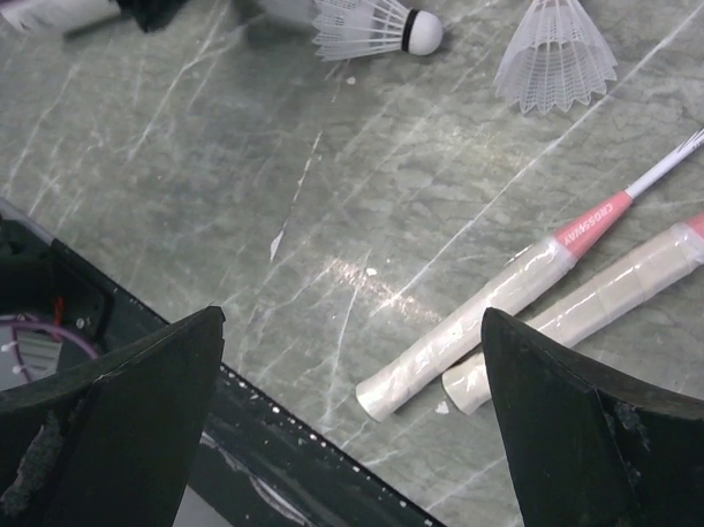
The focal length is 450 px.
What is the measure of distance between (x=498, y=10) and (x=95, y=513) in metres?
0.323

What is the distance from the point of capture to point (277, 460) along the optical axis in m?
0.367

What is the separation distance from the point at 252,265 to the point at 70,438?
1.002 feet

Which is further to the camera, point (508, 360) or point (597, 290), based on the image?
point (597, 290)

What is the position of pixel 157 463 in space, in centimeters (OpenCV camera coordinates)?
(-4.5, 4.6, 10.6)

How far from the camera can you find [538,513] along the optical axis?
3.92 inches

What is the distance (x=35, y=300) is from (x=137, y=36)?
0.923ft

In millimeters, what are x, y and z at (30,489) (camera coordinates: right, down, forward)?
(-47, 33, 68)

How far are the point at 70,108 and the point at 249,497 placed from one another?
1.420ft

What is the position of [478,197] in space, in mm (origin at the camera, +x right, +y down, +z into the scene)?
(83, -43, 293)

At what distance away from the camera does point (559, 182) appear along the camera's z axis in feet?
0.890

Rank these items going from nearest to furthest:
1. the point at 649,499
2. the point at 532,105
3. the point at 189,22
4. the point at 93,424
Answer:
the point at 649,499
the point at 93,424
the point at 532,105
the point at 189,22

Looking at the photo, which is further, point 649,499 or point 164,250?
point 164,250

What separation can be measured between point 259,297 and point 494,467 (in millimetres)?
216

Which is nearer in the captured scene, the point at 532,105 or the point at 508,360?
the point at 508,360

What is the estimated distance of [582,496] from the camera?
7.9 cm

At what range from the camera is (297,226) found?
0.358 meters

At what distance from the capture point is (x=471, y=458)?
29.8 centimetres

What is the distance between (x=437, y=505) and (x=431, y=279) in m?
0.157

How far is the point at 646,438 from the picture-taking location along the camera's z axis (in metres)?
0.060

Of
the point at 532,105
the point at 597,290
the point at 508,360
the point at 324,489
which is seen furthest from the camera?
the point at 324,489

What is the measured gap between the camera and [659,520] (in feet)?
0.202

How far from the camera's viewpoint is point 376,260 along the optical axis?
0.328m
